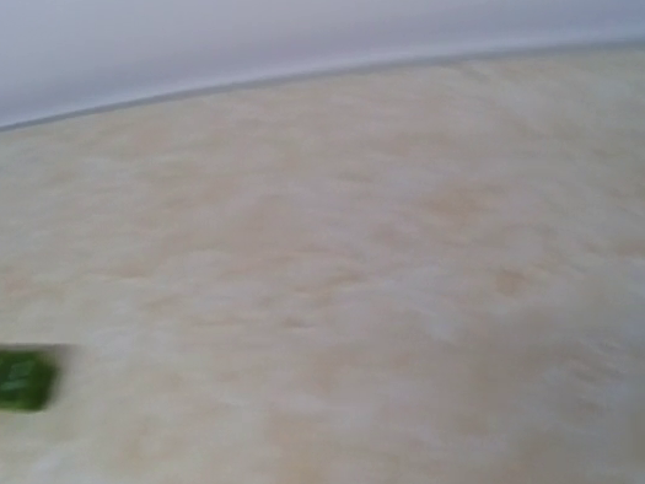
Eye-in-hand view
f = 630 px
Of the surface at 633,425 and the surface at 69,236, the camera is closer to the surface at 633,425.
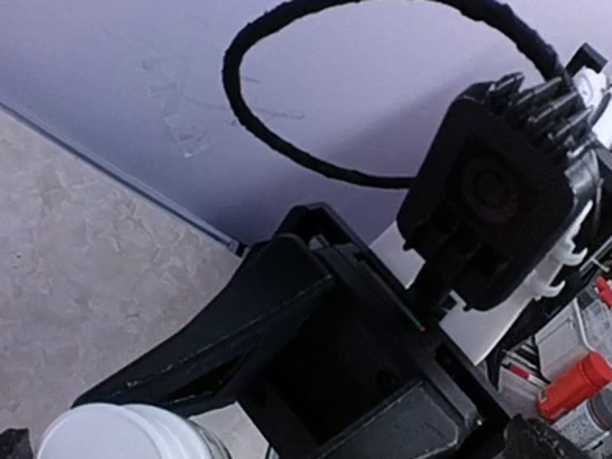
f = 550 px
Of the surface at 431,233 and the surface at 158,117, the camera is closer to the surface at 431,233.
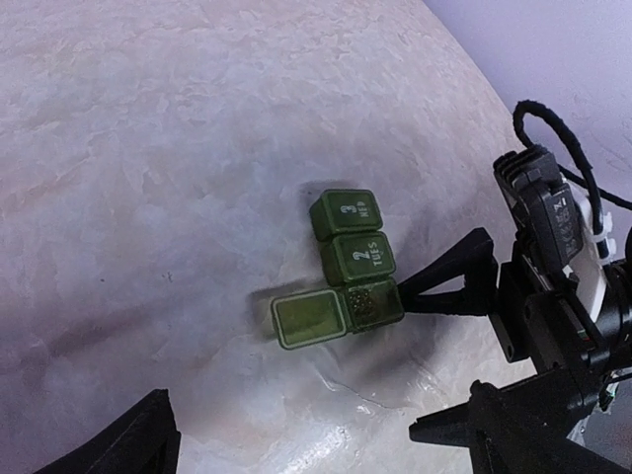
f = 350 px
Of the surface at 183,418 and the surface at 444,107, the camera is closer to the surface at 183,418.
